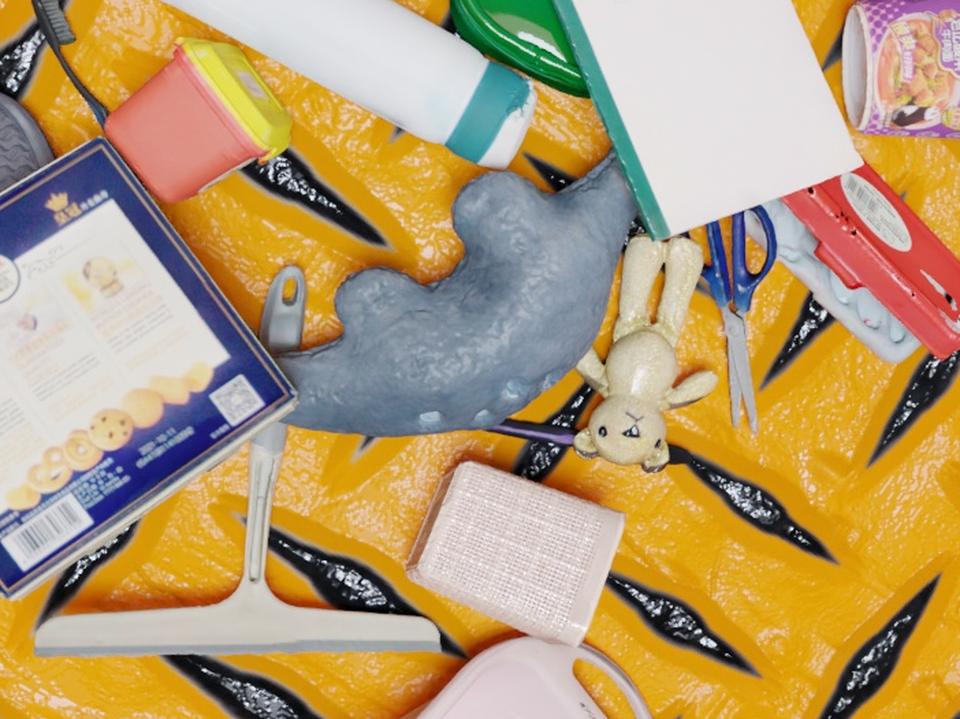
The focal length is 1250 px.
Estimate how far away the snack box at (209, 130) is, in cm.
72.8
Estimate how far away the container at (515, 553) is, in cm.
80.3
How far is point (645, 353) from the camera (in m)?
0.784
